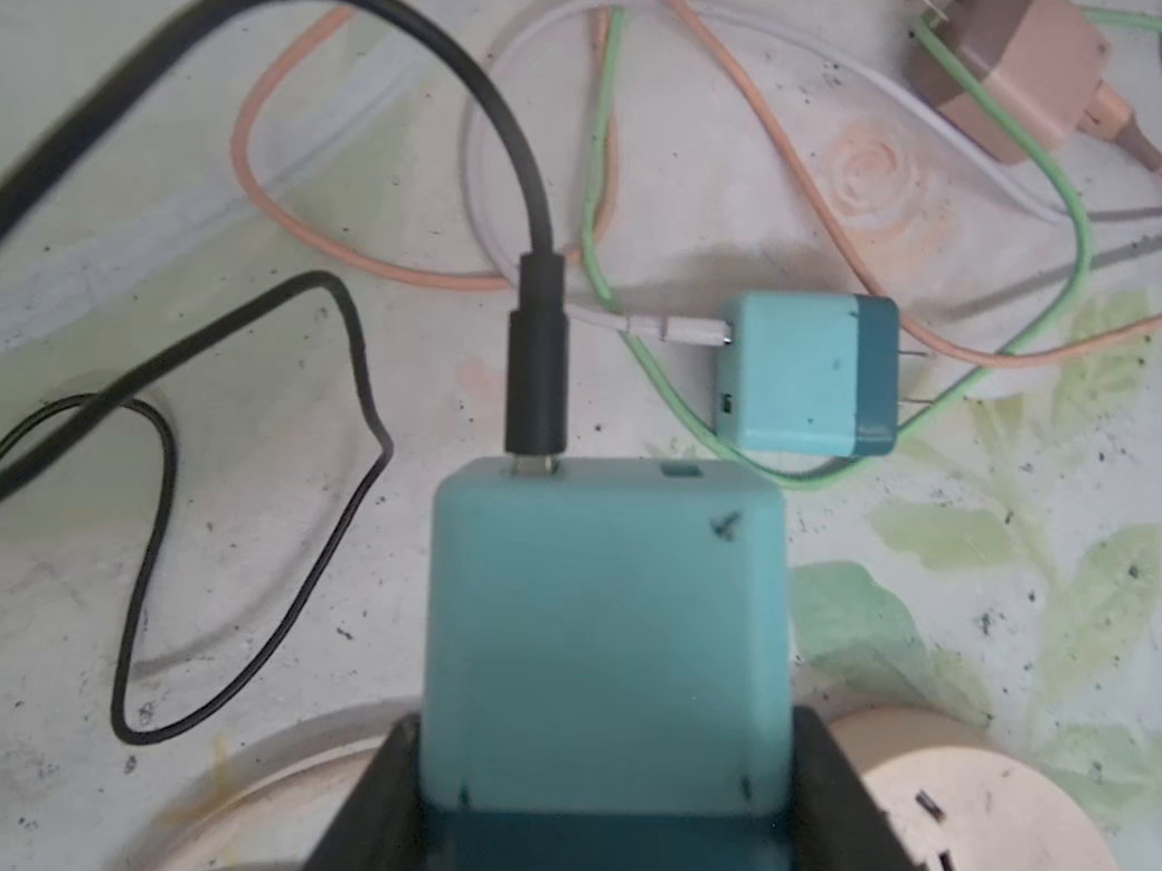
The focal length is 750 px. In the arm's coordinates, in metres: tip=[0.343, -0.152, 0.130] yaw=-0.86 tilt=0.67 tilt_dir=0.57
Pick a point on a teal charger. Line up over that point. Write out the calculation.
Teal charger: at (604, 673)
Going straight down, the gripper lands at: (601, 766)
Error right in the picture ≈ -0.002 m
Error up in the picture ≈ 0.015 m
Picture right, in the arm's axes = (cos(yaw), sin(yaw)) = (cos(-0.86), sin(-0.86)) = (0.652, -0.758)
Picture up, in the arm's axes = (-sin(yaw), cos(yaw)) = (0.758, 0.652)
Move = error right * picture right + error up * picture up = -0.002 * (0.652, -0.758) + 0.015 * (0.758, 0.652) = (0.010, 0.011) m
Goal = tip + move = (0.343, -0.152) + (0.010, 0.011) = (0.353, -0.141) m
Distance to move = sqrt(0.010^2 + 0.011^2) = 0.015 m
Lined up before the move (within 0.02 m)? 0.015 < 0.02, so yes
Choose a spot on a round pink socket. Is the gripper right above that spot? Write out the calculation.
Round pink socket: at (995, 849)
Going straight down, the gripper lands at: (601, 766)
Error right in the picture ≈ 0.108 m
Error up in the picture ≈ -0.051 m
Picture right, in the arm's axes = (cos(yaw), sin(yaw)) = (cos(-0.86), sin(-0.86)) = (0.652, -0.758)
Picture up, in the arm's axes = (-sin(yaw), cos(yaw)) = (0.758, 0.652)
Move = error right * picture right + error up * picture up = 0.108 * (0.652, -0.758) + (-0.051) * (0.758, 0.652) = (0.032, -0.115) m
Goal = tip + move = (0.343, -0.152) + (0.032, -0.115) = (0.375, -0.267) m
Distance to move = sqrt(0.032^2 + (-0.115)^2) = 0.119 m
Lined up (within 0.02 m)? 0.119 >= 0.02, so no
